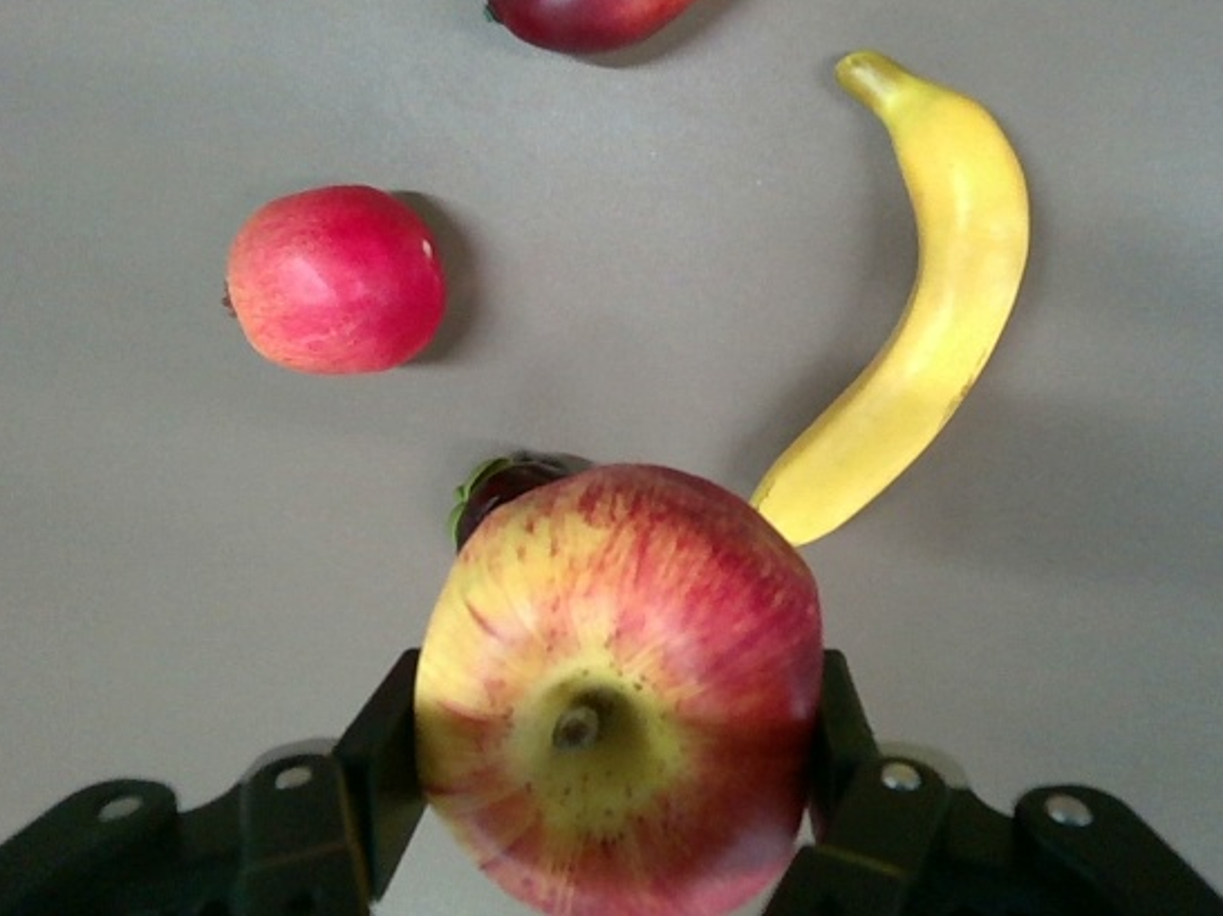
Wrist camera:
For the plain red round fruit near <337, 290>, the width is 7.7 centimeters.
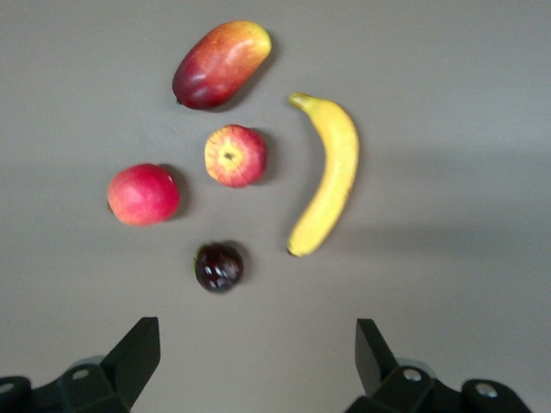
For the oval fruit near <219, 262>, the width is 5.7 centimeters.
